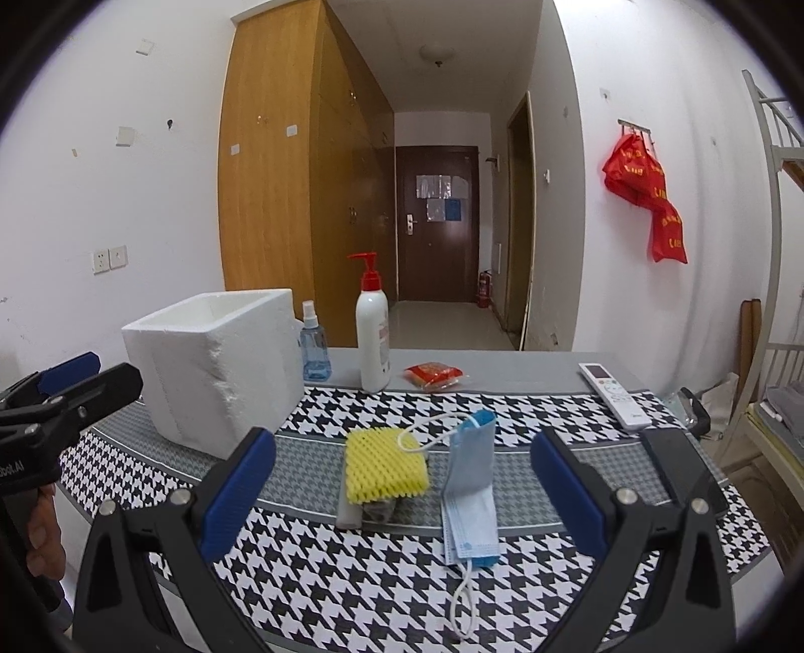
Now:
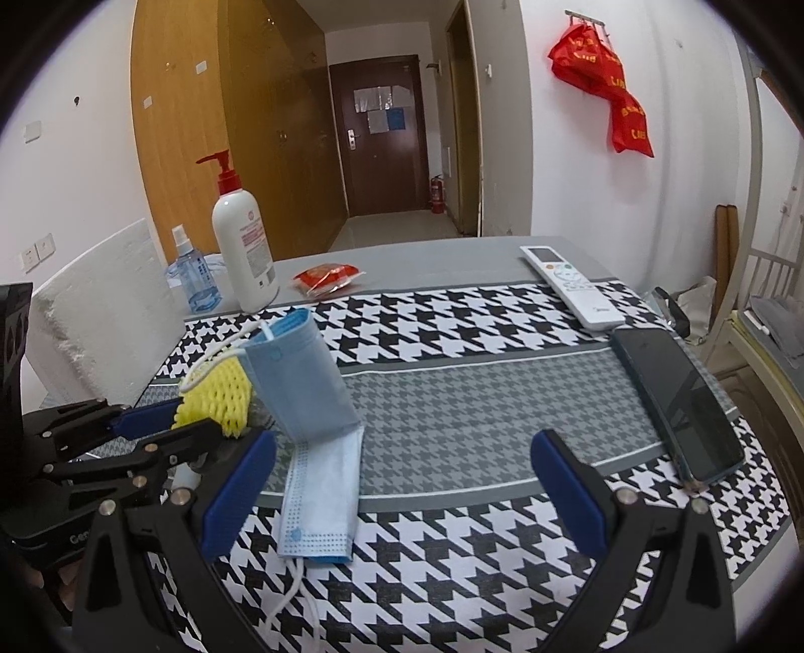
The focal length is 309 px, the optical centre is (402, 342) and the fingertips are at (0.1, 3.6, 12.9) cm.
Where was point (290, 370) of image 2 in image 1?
[477, 447]
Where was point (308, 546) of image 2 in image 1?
[477, 551]
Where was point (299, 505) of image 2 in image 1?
[462, 530]
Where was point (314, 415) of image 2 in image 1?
[467, 478]
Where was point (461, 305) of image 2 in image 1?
[540, 408]
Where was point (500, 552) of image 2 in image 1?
[579, 557]
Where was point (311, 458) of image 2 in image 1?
[459, 504]
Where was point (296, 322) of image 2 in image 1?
[489, 419]
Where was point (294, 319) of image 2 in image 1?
[483, 416]
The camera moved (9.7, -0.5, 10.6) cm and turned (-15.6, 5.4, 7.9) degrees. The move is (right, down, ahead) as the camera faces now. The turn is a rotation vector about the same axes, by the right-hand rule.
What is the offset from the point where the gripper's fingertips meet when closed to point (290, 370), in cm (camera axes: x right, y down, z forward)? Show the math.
Match in image 1: (477, 447)
Lens distortion: too large to triangulate
Depth ≈ 13.9 cm
Right of the camera ≈ -5.3 cm
Down from the camera ≈ 1.3 cm
From the fingertips = (right, down, depth) − fingertips = (-5.3, 1.3, 13.9) − (0.1, 3.6, 12.9) = (-5.4, -2.3, 1.0) cm
Between the fingers? no
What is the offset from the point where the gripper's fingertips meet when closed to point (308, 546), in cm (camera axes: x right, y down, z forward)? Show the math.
Match in image 1: (477, 551)
Lens distortion: too large to triangulate
Depth ≈ 11.6 cm
Right of the camera ≈ -4.4 cm
Down from the camera ≈ 9.5 cm
From the fingertips = (right, down, depth) − fingertips = (-4.4, 9.5, 11.6) − (0.1, 3.6, 12.9) = (-4.5, 5.9, -1.3) cm
Between the fingers? no
